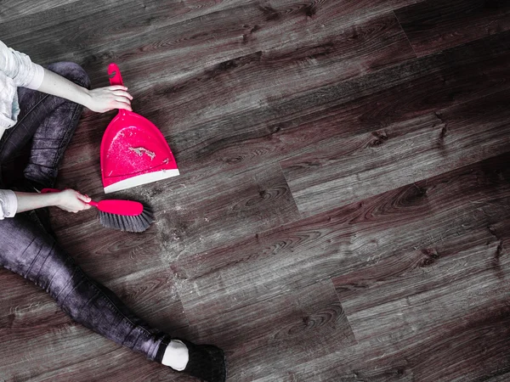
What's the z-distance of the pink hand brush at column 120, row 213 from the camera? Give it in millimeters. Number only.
2004
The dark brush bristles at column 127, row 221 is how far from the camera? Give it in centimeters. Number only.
201.5
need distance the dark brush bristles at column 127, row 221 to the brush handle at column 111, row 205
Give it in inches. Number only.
2.4
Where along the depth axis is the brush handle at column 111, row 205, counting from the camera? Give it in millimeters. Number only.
1988
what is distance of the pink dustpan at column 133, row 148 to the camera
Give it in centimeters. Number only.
204.9
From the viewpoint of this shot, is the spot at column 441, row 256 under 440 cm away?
yes
